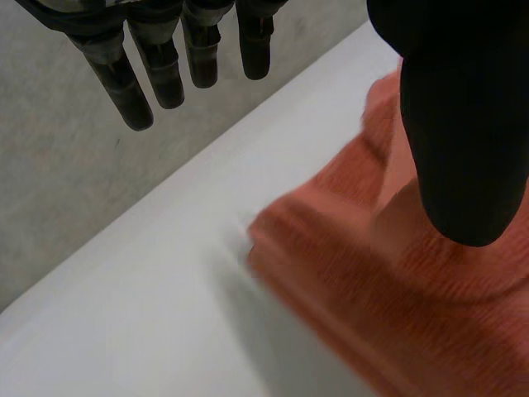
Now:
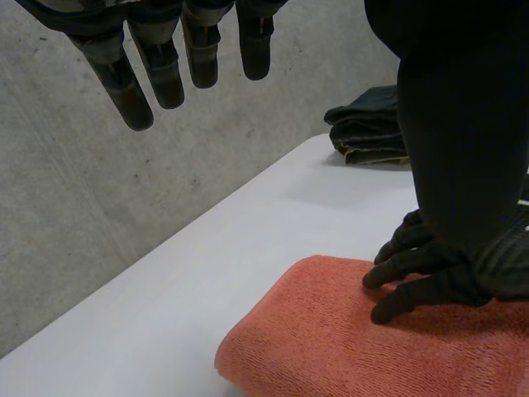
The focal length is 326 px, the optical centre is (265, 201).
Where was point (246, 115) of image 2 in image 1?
out of view
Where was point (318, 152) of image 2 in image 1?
out of view
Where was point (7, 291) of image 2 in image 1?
[132, 141]
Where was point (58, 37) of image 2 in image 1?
out of view
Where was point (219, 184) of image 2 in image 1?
[326, 29]
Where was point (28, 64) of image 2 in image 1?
out of view
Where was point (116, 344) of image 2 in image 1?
[228, 173]
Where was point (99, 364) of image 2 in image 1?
[213, 189]
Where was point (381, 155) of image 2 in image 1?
out of view
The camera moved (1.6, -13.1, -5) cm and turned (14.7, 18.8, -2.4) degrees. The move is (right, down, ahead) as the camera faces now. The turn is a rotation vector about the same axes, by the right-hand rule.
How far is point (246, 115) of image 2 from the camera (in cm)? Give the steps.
Match in image 1: out of view, so can't triangulate
Depth by eye ~ 83.8 cm
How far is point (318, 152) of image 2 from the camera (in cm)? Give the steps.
Match in image 1: out of view, so can't triangulate
Depth by eye ~ 83.6 cm
